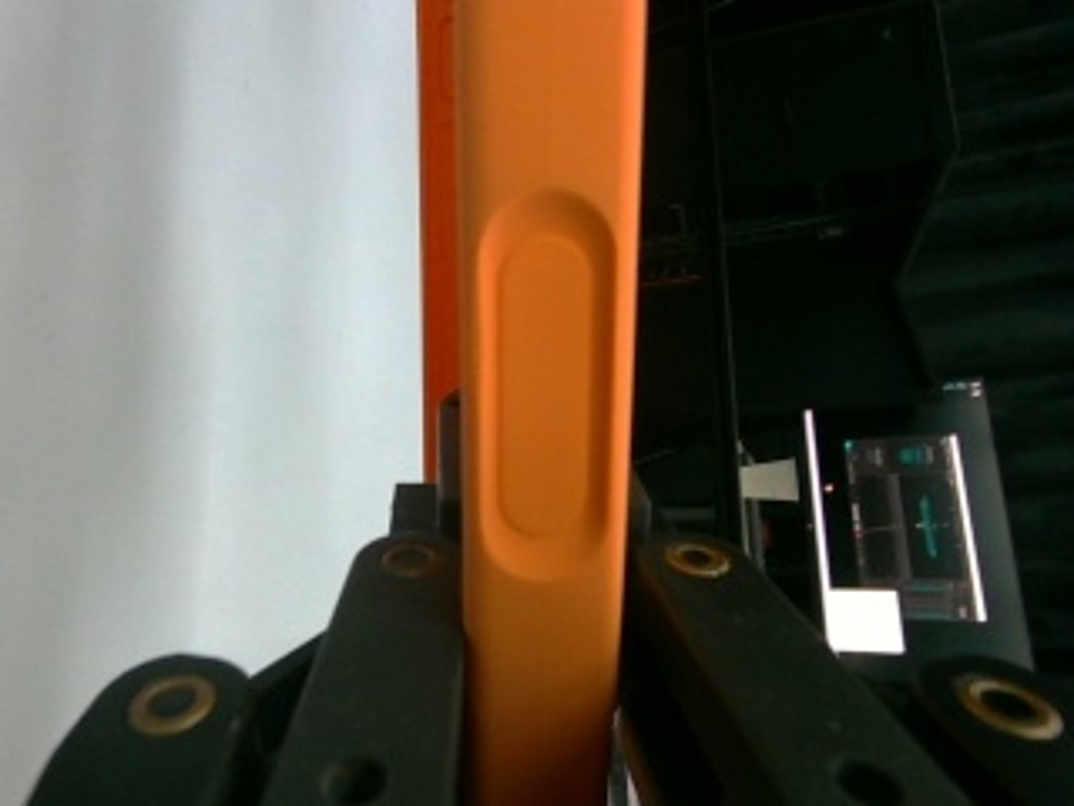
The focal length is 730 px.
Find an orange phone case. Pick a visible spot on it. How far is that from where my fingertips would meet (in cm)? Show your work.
Where the fingertips would meet: pixel (509, 444), depth: about 11.2 cm
Orange phone case: pixel (548, 52), depth: about 4.8 cm
Forward = object depth - fingertip depth = 4.8 - 11.2 = -6.4 cm
Right of the fingertips: about -0.2 cm
Down from the fingertips: about -3.0 cm
Total distance = sqrt(forward^2 + right^2 + down^2) = sqrt((-6.4)^2 + (-0.2)^2 + (-3.0)^2) = 7.1 cm
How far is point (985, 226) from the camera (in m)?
2.128
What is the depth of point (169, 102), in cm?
20.1
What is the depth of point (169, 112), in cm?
20.1
